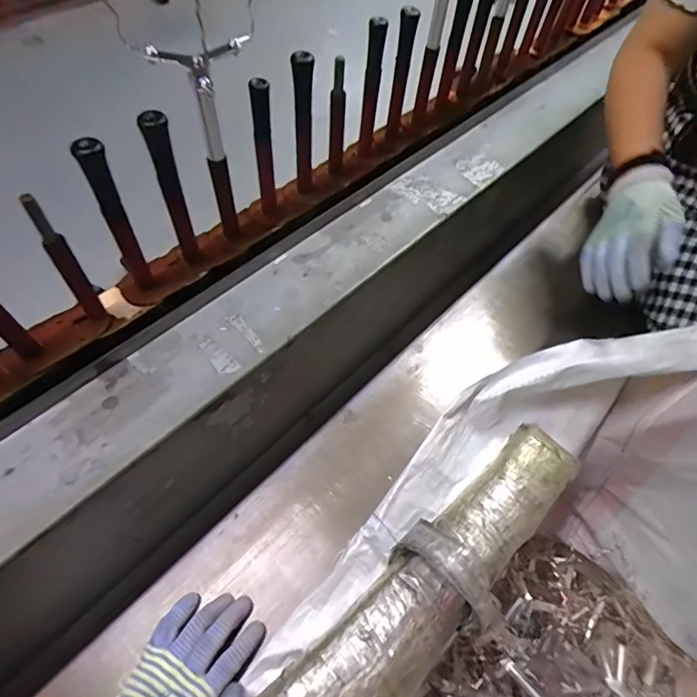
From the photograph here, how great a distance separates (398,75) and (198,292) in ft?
1.105

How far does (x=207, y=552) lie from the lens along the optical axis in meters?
0.493

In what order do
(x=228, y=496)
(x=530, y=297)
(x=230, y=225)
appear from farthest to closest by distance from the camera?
(x=530, y=297), (x=228, y=496), (x=230, y=225)

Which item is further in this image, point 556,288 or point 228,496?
point 556,288

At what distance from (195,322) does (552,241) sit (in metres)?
0.608

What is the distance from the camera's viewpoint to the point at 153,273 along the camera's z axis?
0.438 m

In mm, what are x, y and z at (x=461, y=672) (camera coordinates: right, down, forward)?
(164, 470, 665)

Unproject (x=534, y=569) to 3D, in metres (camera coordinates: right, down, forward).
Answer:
(0.380, 0.451, 0.935)

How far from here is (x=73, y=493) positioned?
351 mm

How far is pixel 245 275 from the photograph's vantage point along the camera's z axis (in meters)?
0.474

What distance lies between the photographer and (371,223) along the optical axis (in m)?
0.531

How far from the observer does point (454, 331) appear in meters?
0.666

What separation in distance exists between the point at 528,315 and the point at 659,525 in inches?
15.73

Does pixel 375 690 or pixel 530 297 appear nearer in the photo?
pixel 375 690

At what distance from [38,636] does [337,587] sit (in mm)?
274

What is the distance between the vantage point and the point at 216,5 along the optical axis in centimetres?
87.5

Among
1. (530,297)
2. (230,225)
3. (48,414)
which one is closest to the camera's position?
(48,414)

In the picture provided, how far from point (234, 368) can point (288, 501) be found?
19.4 cm

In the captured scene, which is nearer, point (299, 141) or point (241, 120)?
point (241, 120)

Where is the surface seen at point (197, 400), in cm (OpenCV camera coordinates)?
(-13.1, 4.5, 39.5)

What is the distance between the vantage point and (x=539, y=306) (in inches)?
27.66

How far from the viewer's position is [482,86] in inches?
25.91

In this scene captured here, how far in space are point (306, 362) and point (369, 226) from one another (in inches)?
6.83
